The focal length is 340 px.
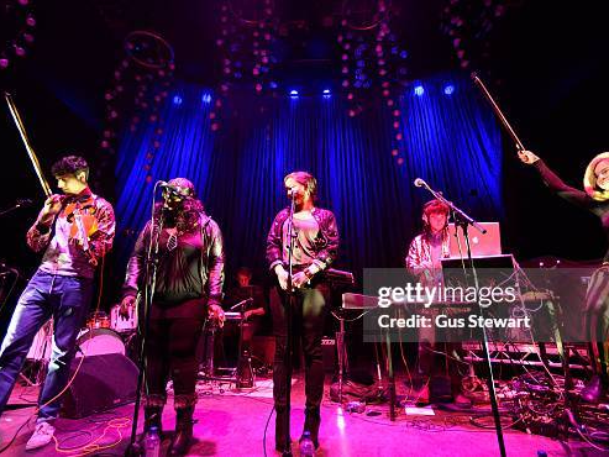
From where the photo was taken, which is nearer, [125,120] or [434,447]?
[434,447]

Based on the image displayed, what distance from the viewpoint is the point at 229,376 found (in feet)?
19.8

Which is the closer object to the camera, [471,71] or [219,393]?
[219,393]

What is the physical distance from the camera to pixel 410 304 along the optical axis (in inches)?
171

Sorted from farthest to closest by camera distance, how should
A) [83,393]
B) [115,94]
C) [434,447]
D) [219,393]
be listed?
[115,94] → [219,393] → [83,393] → [434,447]

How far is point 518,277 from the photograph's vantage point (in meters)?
4.04

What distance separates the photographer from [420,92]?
796 cm

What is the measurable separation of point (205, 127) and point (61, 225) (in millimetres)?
5554

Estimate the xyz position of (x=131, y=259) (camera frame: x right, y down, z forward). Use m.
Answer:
(-1.45, 0.26, 2.84)

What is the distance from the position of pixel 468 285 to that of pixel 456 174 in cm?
381

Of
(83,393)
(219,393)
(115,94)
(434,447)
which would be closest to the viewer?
(434,447)

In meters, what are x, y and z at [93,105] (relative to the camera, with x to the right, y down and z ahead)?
(-3.99, -2.32, 6.39)

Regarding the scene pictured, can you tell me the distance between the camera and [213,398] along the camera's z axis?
4550 mm

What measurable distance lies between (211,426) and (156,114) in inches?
258

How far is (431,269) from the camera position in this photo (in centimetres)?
441

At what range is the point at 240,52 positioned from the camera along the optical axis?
6.64m

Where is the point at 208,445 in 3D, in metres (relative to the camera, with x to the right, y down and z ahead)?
(-0.77, 1.73, 2.73)

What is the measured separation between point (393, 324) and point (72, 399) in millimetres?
3764

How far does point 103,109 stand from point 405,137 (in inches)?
247

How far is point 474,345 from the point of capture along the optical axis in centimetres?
553

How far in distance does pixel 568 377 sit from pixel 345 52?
6473 millimetres

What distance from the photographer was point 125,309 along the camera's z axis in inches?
100

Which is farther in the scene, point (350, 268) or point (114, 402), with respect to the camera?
point (350, 268)
